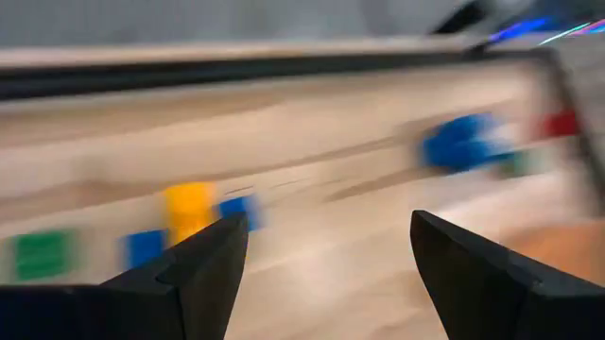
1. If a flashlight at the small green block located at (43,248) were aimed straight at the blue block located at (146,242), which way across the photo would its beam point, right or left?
Right
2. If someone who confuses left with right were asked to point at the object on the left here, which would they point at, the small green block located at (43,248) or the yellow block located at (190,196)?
The yellow block
